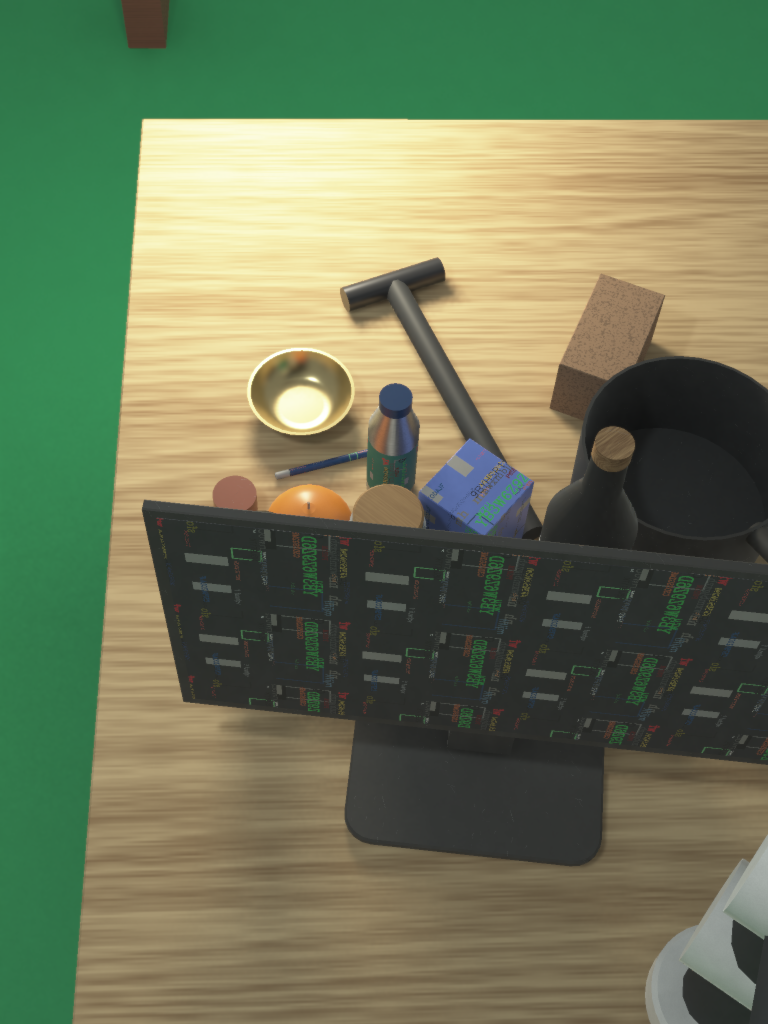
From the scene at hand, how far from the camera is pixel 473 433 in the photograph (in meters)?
1.430

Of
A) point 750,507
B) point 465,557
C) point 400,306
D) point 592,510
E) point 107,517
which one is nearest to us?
point 465,557

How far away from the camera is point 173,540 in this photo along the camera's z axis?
986 millimetres

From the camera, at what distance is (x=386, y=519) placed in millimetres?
1237

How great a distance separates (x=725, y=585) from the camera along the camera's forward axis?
3.154 feet

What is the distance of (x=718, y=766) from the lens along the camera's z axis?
4.214 ft

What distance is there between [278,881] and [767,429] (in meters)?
0.614

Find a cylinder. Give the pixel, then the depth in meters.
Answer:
(235, 494), 1.382 meters

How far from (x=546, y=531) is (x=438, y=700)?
16.3 centimetres

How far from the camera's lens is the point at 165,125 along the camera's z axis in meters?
1.665

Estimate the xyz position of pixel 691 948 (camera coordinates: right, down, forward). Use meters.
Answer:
(0.213, 0.302, 1.012)

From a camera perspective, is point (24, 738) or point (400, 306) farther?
point (24, 738)

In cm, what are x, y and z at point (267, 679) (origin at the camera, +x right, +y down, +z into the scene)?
(-9.3, 13.4, 116.5)

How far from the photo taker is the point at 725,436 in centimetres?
143.9

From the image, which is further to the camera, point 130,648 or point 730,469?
point 730,469

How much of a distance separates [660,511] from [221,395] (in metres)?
0.451

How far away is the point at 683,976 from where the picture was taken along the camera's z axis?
3.789ft

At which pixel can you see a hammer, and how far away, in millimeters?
(430, 350), 1480 millimeters

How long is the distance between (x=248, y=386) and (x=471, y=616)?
49.5 centimetres
